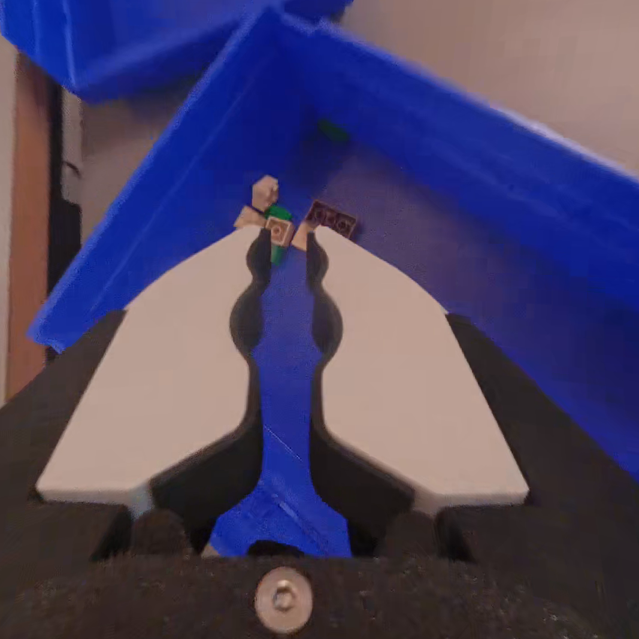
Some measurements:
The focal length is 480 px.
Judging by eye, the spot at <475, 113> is 20.0cm from the camera.
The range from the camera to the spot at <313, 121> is 31.2cm.
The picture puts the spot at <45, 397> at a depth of 7.5cm.
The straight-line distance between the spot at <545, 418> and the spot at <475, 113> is 16.2cm.
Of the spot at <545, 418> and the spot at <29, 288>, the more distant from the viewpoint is the spot at <29, 288>.
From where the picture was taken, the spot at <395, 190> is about 30.1cm away.
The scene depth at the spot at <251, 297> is 10.1cm.
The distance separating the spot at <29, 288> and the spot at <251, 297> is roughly 27.7cm.
